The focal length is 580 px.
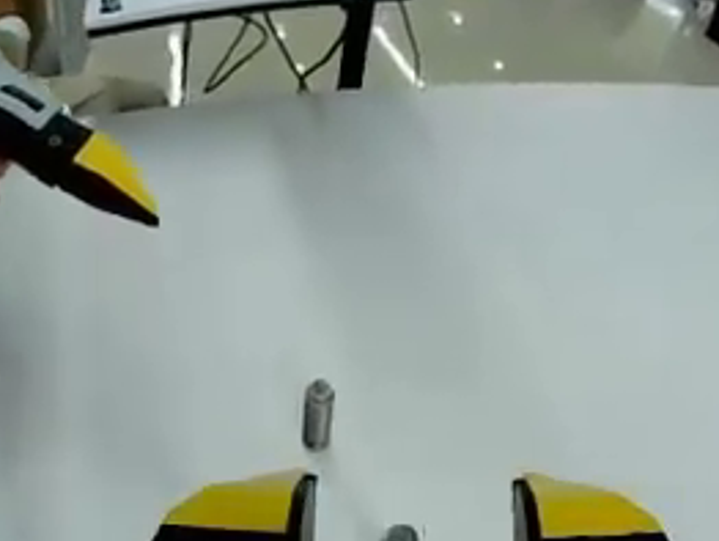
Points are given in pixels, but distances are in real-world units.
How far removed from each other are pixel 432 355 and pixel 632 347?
6.31 inches

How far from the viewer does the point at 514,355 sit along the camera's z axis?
391 millimetres

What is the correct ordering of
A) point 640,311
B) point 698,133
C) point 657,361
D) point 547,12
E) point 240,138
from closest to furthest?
point 657,361 < point 640,311 < point 240,138 < point 698,133 < point 547,12

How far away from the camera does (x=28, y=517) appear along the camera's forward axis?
0.267 meters

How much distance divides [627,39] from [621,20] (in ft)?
1.374

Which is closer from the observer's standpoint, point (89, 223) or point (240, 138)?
point (89, 223)

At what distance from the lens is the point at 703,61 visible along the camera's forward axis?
3250mm

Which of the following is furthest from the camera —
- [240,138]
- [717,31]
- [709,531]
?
[717,31]

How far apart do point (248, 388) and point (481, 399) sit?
0.147 m

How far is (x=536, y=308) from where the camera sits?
0.425 metres

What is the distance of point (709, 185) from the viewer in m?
0.595

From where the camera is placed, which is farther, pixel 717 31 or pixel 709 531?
pixel 717 31

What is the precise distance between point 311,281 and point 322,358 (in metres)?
0.068

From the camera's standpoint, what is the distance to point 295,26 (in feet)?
8.105

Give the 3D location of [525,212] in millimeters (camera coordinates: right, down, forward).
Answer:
(149, -51, 508)

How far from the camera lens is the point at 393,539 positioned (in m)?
0.241

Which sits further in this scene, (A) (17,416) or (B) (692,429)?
(B) (692,429)

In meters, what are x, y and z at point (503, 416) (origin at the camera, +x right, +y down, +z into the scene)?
(0.091, 0.094, 0.356)

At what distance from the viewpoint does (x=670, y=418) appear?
1.189 ft

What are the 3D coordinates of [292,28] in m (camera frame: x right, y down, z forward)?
(-0.315, -1.080, 2.451)

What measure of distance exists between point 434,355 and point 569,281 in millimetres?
144

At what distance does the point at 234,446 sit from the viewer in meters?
0.321

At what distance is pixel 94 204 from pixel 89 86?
0.773m
